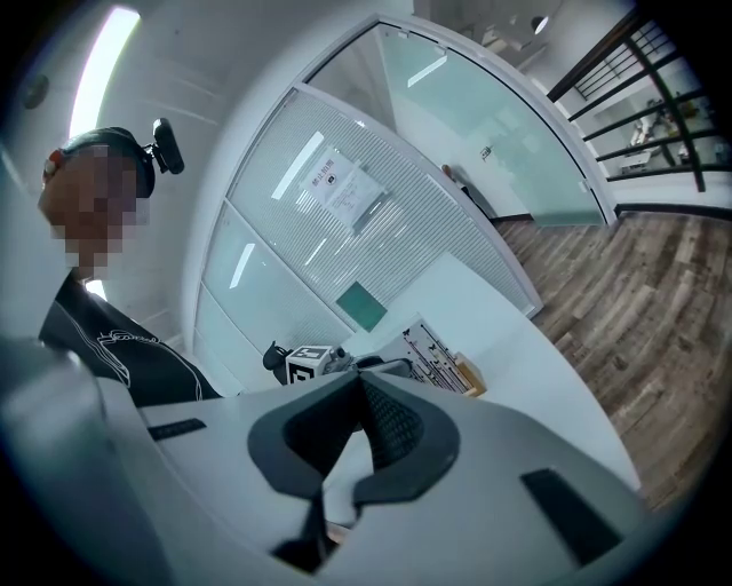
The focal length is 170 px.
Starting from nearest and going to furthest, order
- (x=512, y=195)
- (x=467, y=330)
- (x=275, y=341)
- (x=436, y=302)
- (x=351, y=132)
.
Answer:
1. (x=467, y=330)
2. (x=436, y=302)
3. (x=351, y=132)
4. (x=275, y=341)
5. (x=512, y=195)

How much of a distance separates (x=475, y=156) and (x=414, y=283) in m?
1.828

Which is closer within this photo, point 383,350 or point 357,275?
point 383,350

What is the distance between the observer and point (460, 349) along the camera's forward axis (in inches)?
11.91

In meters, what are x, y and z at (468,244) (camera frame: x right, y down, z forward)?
(0.608, -0.263, 0.915)

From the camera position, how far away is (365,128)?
83.6 centimetres

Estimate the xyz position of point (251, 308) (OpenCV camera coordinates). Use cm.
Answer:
(-111.8, 19.1, 151.1)

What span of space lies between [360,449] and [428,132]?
2.891 m

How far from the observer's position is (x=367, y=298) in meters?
0.977

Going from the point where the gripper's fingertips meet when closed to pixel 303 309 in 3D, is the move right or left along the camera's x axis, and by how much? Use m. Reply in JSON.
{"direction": "left", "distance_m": 0.487}

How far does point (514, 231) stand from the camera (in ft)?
5.761

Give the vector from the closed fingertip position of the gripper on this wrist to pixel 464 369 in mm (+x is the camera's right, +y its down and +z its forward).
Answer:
(139, 53, 93)

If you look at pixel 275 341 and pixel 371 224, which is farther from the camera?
pixel 275 341

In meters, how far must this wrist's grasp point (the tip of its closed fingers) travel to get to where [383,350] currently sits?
0.149

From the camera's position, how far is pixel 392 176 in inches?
35.56

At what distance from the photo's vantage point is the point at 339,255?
1131 mm

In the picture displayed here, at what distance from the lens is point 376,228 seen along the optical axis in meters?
1.018

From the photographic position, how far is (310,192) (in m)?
1.035

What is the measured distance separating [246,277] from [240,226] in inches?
18.31

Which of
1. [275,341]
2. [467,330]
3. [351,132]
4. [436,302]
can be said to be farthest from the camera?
[275,341]

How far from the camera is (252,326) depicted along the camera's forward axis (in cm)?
159.2

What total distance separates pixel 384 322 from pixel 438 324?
0.453 m

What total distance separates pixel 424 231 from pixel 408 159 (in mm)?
437

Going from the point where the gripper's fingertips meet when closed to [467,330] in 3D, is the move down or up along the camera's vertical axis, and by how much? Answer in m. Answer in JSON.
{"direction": "down", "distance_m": 0.034}

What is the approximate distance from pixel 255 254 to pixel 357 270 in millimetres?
905

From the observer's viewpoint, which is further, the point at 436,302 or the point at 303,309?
the point at 303,309

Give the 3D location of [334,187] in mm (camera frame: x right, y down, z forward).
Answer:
(-192, -639, 985)
